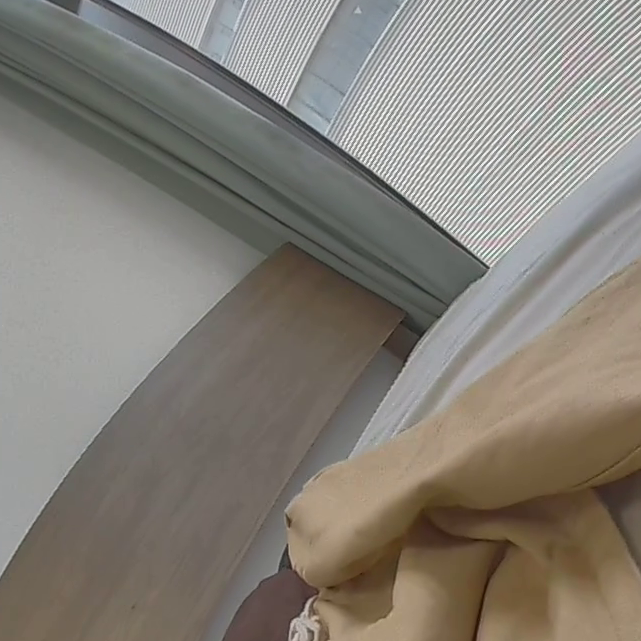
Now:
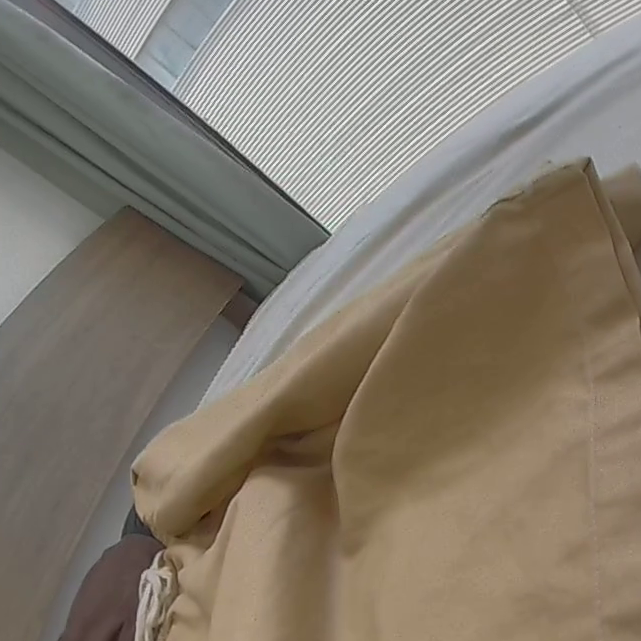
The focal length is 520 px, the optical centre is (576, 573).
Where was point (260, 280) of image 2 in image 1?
[420, 313]
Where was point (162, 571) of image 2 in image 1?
[310, 622]
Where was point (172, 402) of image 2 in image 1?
[336, 431]
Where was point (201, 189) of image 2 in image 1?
[359, 226]
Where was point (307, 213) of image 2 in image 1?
[465, 248]
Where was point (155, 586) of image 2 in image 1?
[303, 637]
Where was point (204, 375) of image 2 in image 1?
[367, 406]
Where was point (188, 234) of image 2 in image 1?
[349, 270]
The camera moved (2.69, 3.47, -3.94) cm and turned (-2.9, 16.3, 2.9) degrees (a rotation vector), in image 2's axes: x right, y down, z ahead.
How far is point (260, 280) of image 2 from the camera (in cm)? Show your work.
In image 1: (420, 313)
Lens distortion: too large to triangulate
Estimated depth ≈ 111.8 cm
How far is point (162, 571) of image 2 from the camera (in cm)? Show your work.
In image 1: (310, 622)
Lens distortion: too large to triangulate
Estimated depth ≈ 34.0 cm
